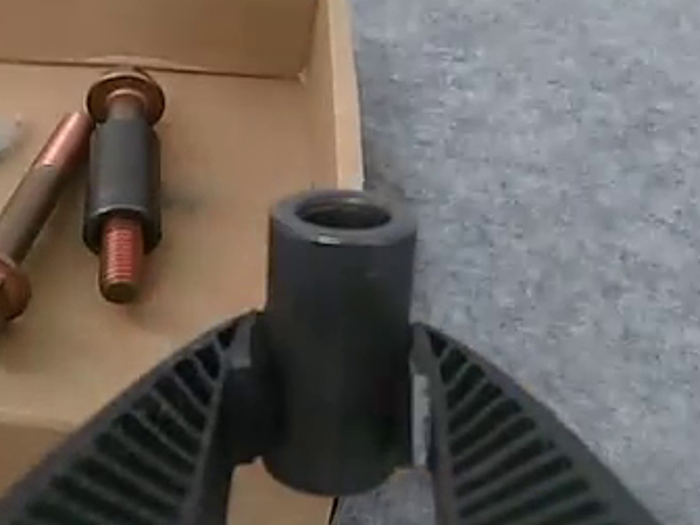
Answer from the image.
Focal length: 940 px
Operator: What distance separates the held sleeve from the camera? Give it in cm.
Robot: Looks like 11.5 cm.
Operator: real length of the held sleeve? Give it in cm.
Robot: Around 3.9 cm long.
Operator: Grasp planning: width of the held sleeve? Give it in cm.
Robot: About 1.8 cm, judging by the image.
